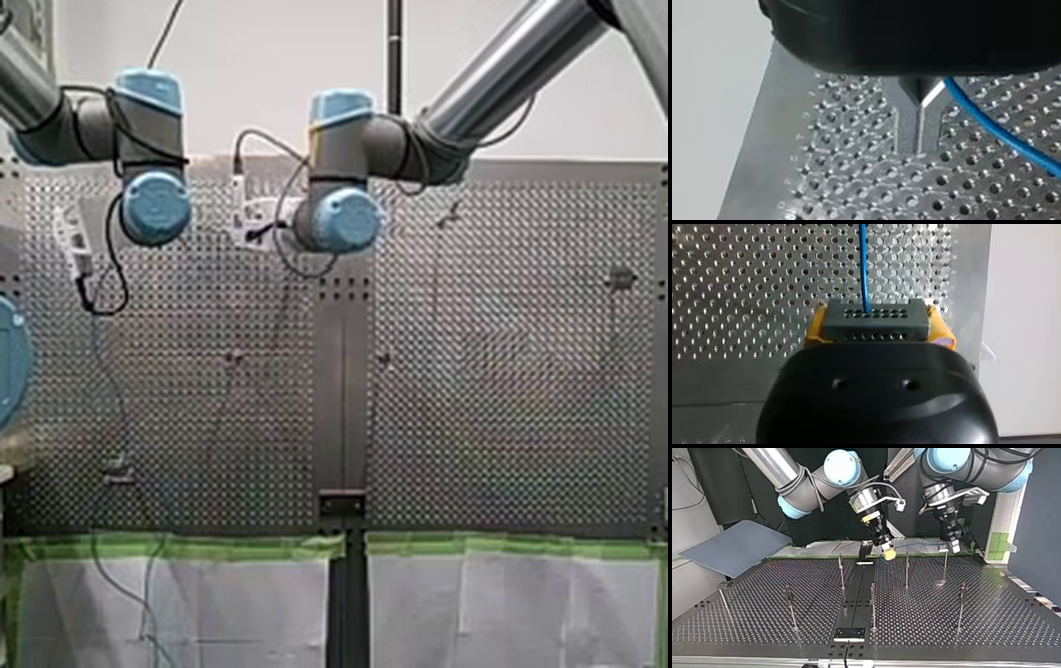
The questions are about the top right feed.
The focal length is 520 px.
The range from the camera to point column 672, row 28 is 51.7cm.
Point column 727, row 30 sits 51.2cm from the camera.
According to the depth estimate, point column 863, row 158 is 42.1cm from the camera.
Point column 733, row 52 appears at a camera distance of 49.9cm.
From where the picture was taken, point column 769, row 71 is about 47.2cm away.
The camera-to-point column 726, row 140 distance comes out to 45.4cm.
